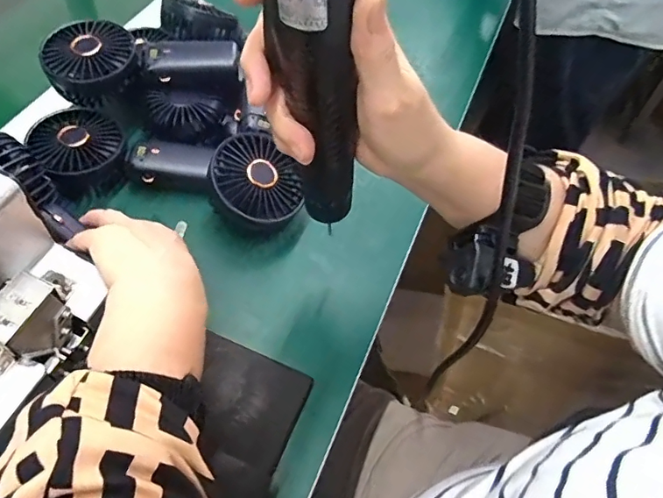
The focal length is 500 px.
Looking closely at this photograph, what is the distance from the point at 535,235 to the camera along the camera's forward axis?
359 millimetres

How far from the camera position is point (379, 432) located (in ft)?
1.77

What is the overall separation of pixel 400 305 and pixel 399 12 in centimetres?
62.2

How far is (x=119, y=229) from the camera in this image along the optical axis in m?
0.33

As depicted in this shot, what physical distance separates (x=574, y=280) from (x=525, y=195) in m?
0.07

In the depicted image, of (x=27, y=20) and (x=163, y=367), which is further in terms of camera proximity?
(x=27, y=20)

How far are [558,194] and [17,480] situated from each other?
1.121 feet

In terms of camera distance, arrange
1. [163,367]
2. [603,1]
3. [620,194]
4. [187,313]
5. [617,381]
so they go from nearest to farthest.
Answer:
[163,367], [187,313], [620,194], [617,381], [603,1]

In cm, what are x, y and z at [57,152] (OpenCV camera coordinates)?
(-25.1, -8.9, 44.0)

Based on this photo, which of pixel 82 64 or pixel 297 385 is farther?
pixel 82 64

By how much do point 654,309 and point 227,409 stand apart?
0.933 ft

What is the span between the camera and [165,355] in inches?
9.58

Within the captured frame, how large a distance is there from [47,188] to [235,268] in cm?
17.2

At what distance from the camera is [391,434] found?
0.54 m

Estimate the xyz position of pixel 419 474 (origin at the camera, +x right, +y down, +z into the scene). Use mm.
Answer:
(90, 235, 527)

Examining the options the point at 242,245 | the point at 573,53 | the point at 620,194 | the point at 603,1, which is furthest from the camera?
the point at 573,53

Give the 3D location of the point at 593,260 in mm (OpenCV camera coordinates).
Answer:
(175, 8, 349)

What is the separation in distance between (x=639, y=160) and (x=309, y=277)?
152.9 cm

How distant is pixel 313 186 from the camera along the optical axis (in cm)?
32.8

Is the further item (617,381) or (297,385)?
(617,381)

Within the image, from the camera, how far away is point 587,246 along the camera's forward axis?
1.130ft

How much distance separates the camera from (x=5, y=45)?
3.158 feet

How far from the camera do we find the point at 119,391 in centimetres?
20.7
